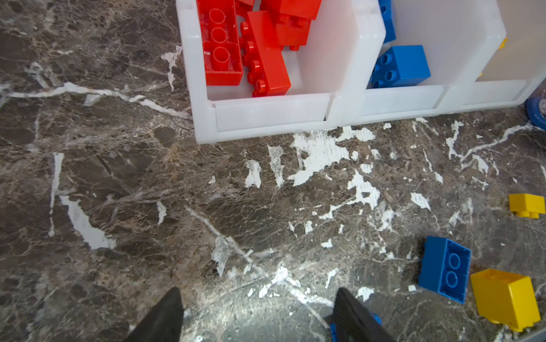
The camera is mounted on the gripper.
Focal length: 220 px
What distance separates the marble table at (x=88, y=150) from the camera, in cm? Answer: Roughly 15.6 cm.
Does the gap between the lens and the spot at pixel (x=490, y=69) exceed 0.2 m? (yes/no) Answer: yes
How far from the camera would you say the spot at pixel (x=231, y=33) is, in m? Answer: The depth is 0.184 m.
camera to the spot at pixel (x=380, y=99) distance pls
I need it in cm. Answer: Looks like 19.4 cm.
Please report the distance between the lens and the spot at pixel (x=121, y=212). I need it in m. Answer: 0.157 m from the camera.
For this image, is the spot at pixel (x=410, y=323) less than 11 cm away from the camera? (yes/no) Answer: no
